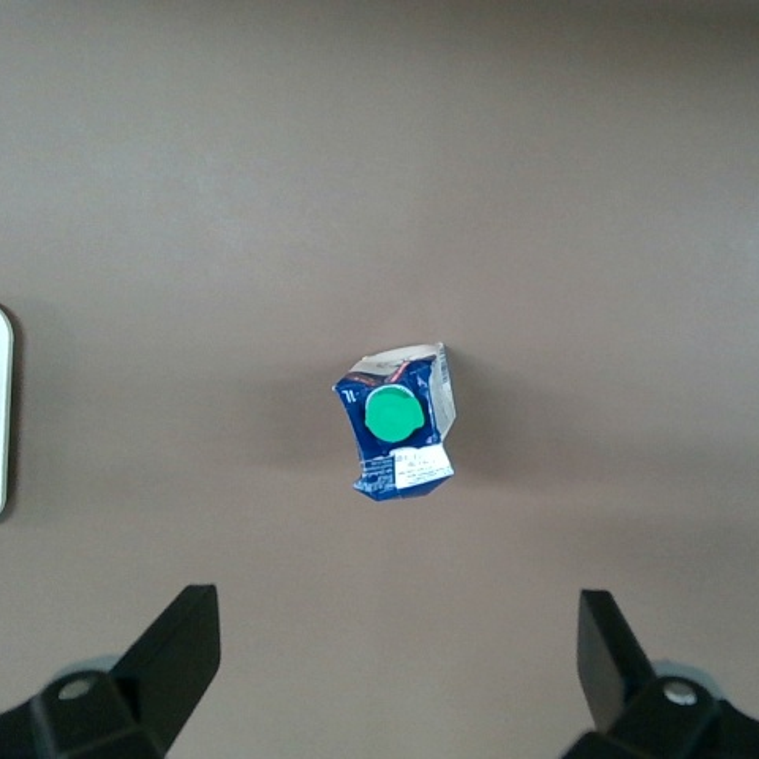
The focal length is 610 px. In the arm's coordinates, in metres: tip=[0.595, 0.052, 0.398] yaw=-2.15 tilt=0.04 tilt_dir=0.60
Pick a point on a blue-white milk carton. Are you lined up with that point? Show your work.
Blue-white milk carton: at (396, 419)
Going straight down, the gripper lands at: (437, 444)
Gap right in the image ≈ -0.025 m
Gap up in the image ≈ 0.016 m
Image right, in the arm's axes = (cos(yaw), sin(yaw)) = (cos(-2.15), sin(-2.15)) = (-0.547, -0.837)
Image up, in the arm's axes = (-sin(yaw), cos(yaw)) = (0.837, -0.547)
Move = gap right · image right + gap up · image up = -0.025 · (-0.547, -0.837) + 0.016 · (0.837, -0.547) = (0.027, 0.012) m
Goal = tip + move = (0.595, 0.052) + (0.027, 0.012) = (0.622, 0.064) m
Distance to move = √(0.027² + 0.012²) = 0.030 m
Lined up (within 0.02 m)? 0.030 ≥ 0.02, so no
